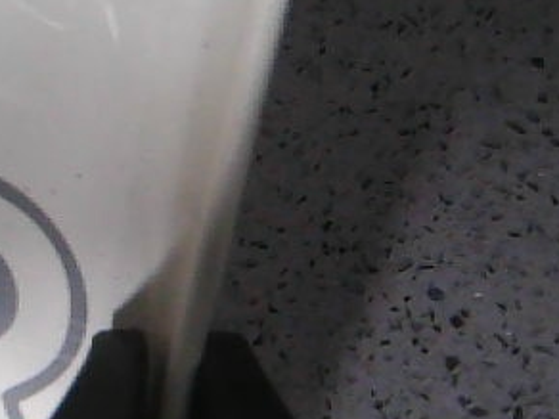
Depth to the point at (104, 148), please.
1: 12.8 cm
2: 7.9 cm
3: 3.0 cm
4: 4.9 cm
1: 12.8 cm
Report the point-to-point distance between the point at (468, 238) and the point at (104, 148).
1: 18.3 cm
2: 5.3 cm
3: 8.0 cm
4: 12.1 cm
3: 8.0 cm
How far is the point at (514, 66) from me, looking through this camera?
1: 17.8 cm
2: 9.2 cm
1: 17.8 cm
